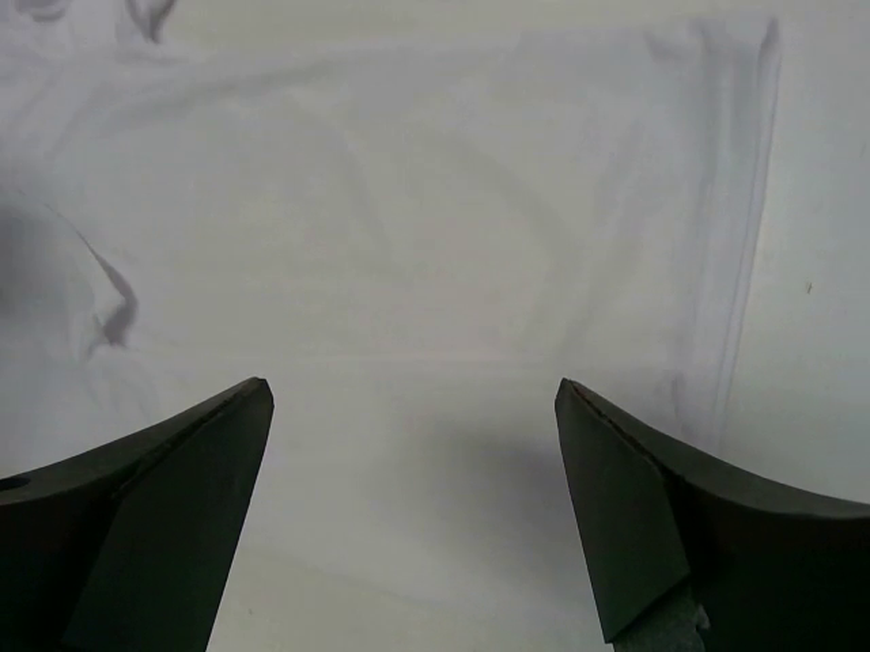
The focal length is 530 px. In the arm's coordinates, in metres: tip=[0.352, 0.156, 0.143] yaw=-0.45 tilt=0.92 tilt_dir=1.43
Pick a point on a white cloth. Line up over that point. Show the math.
White cloth: pixel (412, 234)
Where the gripper would land: (515, 361)
Gap right in the picture ≈ -0.056 m
Gap up in the picture ≈ 0.066 m
Picture right, in the arm's axes = (cos(yaw), sin(yaw)) = (cos(-0.45), sin(-0.45)) = (0.900, -0.435)
Picture up, in the arm's axes = (-sin(yaw), cos(yaw)) = (0.435, 0.900)
Move = gap right · picture right + gap up · picture up = -0.056 · (0.900, -0.435) + 0.066 · (0.435, 0.900) = (-0.022, 0.084) m
Goal = tip + move = (0.352, 0.156) + (-0.022, 0.084) = (0.330, 0.240) m
Length of the move = √((-0.022)² + 0.084²) = 0.087 m
Lined up before moving (within 0.02 m)? 0.087 ≥ 0.02, so no
